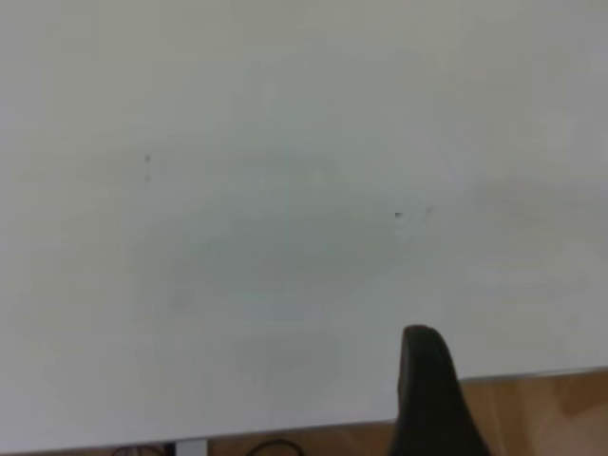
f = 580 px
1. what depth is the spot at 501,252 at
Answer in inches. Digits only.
18.3
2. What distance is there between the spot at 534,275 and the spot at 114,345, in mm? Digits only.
323
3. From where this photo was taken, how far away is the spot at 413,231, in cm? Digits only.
46.9
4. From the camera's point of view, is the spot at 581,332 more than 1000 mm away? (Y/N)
N.
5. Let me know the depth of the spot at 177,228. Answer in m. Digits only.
0.465
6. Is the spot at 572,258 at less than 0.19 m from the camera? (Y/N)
N.
